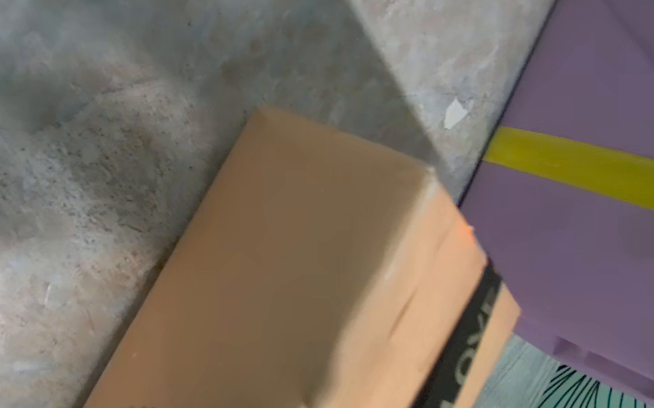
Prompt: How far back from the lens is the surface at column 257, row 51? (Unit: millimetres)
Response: 136 mm

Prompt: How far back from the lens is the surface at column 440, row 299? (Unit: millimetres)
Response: 134 mm

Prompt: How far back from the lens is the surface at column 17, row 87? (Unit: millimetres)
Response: 88 mm

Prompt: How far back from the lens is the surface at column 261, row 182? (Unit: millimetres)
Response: 128 mm

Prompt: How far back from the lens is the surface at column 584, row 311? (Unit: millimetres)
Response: 242 mm

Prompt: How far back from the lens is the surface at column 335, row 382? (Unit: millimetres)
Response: 107 mm

